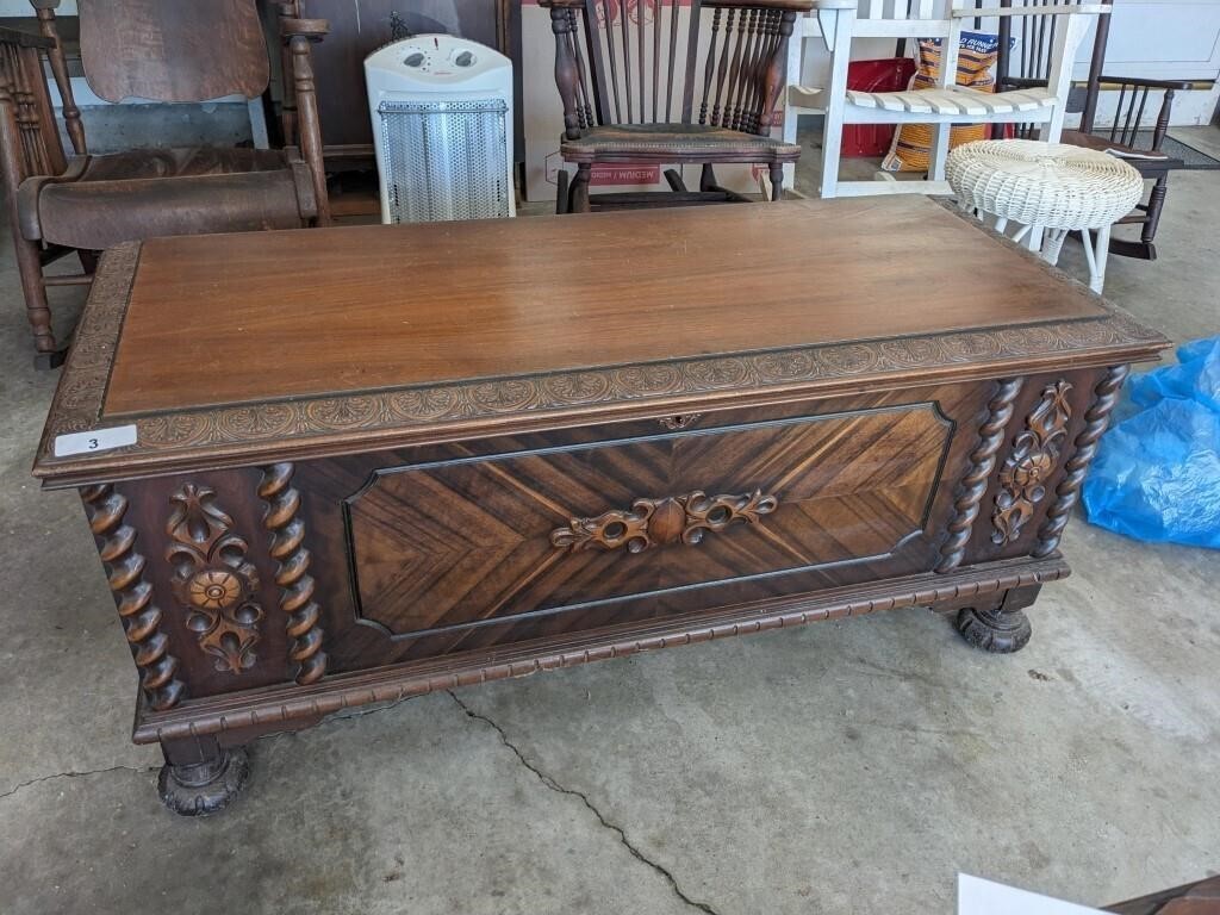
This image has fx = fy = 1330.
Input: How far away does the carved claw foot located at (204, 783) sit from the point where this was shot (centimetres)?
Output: 139.5 cm
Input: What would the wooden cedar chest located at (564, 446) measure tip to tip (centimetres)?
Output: 118.2 cm
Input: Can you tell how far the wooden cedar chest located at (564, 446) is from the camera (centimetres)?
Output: 132.2 cm
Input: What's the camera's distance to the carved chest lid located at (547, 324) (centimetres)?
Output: 140.5 cm
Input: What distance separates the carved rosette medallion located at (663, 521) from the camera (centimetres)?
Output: 139.5 cm
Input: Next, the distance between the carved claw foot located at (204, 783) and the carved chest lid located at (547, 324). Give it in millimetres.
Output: 603 mm
